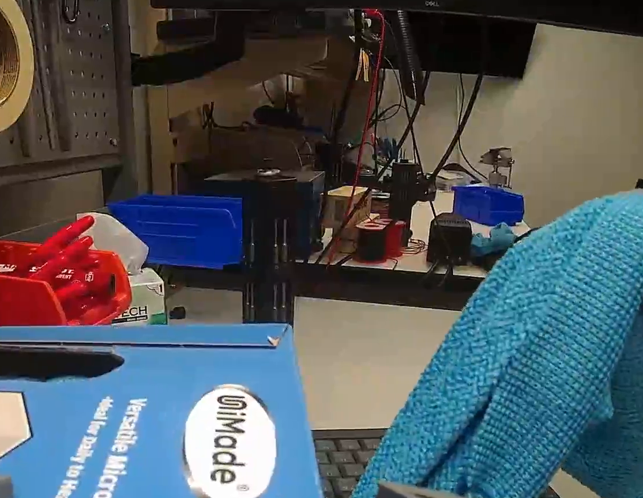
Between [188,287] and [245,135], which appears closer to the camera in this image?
[188,287]

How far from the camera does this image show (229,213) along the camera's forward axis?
69.2 cm

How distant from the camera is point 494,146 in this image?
2398 millimetres

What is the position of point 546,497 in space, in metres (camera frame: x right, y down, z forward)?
(0.156, 0.163, 0.375)

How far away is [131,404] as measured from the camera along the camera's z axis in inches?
5.65

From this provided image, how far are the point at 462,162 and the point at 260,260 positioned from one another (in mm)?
1876

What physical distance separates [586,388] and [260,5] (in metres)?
0.571

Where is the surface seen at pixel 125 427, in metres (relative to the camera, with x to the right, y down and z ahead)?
(-0.047, 0.044, 0.131)

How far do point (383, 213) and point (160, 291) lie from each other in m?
0.634

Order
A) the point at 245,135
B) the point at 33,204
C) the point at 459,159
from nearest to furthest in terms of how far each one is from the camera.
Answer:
the point at 33,204
the point at 245,135
the point at 459,159

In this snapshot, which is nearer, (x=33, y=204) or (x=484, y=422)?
(x=484, y=422)

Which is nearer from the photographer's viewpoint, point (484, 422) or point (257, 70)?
point (484, 422)

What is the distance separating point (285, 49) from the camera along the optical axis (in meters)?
1.028

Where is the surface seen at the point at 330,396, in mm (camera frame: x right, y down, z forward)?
(15, 144, 555)

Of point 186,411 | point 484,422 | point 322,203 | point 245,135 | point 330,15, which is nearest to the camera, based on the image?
point 186,411

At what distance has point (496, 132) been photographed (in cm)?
238.7

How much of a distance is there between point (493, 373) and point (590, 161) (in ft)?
8.033

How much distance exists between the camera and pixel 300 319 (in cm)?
77.3

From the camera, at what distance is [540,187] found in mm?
2412

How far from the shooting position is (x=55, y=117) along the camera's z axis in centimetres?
62.7

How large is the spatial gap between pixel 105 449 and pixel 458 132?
7.613 feet

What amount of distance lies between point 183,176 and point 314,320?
0.540 m

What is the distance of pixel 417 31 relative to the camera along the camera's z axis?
233.0 cm
